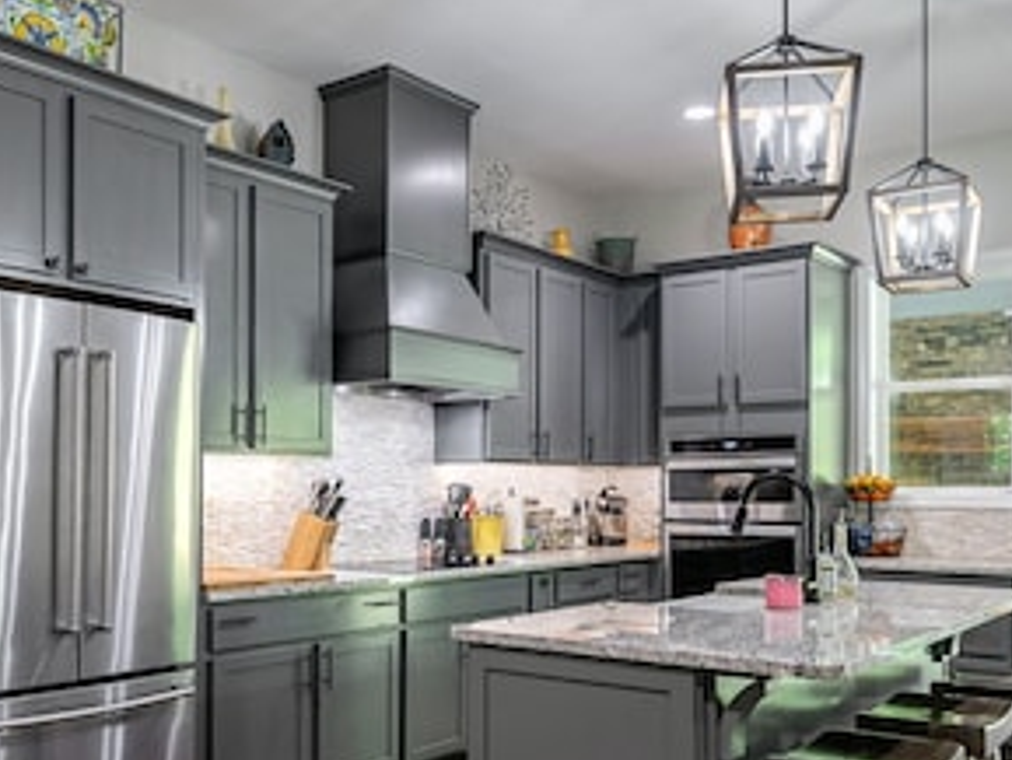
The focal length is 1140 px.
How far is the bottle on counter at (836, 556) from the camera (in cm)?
370.1
